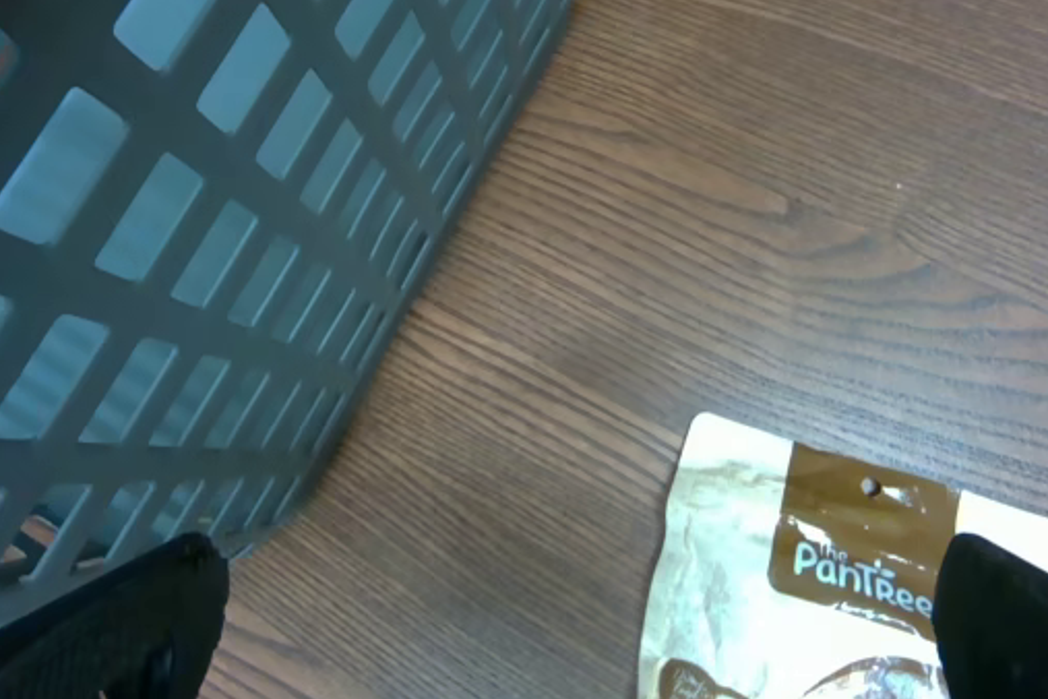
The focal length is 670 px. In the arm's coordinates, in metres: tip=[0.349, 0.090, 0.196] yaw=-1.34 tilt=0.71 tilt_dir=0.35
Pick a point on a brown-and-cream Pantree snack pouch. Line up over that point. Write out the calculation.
Brown-and-cream Pantree snack pouch: at (811, 532)
Spot straight below the gripper: (611, 531)
Offset right in the picture ≈ 0.079 m
Offset up in the picture ≈ 0.001 m
Picture right, in the arm's axes = (cos(yaw), sin(yaw)) = (cos(-1.34), sin(-1.34)) = (0.229, -0.973)
Picture up, in the arm's axes = (-sin(yaw), cos(yaw)) = (0.973, 0.229)
Move = offset right × picture right + offset up × picture up = 0.079 × (0.229, -0.973) + 0.001 × (0.973, 0.229) = (0.019, -0.077) m
Target = tip + move = (0.349, 0.090) + (0.019, -0.077) = (0.368, 0.013) m
Length of the move = √(0.019² + (-0.077)²) = 0.079 m
Lined up before moving (within 0.02 m)? 0.079 ≥ 0.02, so no
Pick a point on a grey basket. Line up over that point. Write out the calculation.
Grey basket: at (205, 131)
Spot straight below the gripper: (611, 531)
Offset right in the picture ≈ -0.078 m
Offset up in the picture ≈ 0.084 m
Picture right, in the arm's axes = (cos(yaw), sin(yaw)) = (cos(-1.34), sin(-1.34)) = (0.229, -0.973)
Picture up, in the arm's axes = (-sin(yaw), cos(yaw)) = (0.973, 0.229)
Move = offset right × picture right + offset up × picture up = -0.078 × (0.229, -0.973) + 0.084 × (0.973, 0.229) = (0.064, 0.095) m
Target = tip + move = (0.349, 0.090) + (0.064, 0.095) = (0.413, 0.185) m
Length of the move = √(0.064² + 0.095²) = 0.115 m
Lined up before moving (within 0.02 m)? 0.115 ≥ 0.02, so no
